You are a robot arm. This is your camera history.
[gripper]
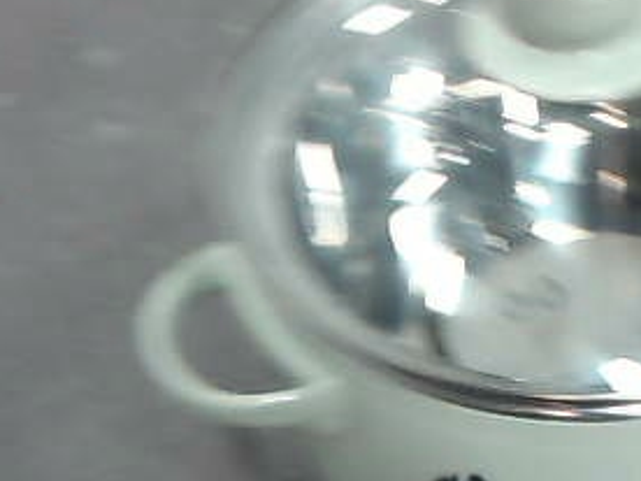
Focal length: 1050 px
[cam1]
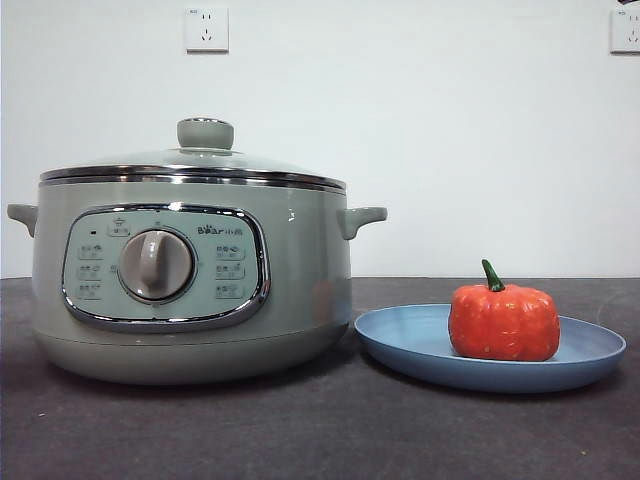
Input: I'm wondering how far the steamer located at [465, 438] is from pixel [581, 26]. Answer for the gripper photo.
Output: Roughly 11.5 centimetres.
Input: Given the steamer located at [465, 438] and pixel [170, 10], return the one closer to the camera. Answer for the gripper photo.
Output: The steamer located at [465, 438].
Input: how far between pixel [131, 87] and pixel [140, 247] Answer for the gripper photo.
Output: Roughly 13.3 centimetres.
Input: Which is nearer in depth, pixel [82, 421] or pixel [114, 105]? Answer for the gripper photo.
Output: Pixel [82, 421].
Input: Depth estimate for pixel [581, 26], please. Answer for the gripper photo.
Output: Roughly 28.2 centimetres.
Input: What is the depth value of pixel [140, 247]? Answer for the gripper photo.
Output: Roughly 53.5 centimetres.
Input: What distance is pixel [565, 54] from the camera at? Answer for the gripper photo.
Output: Roughly 29.0 centimetres.
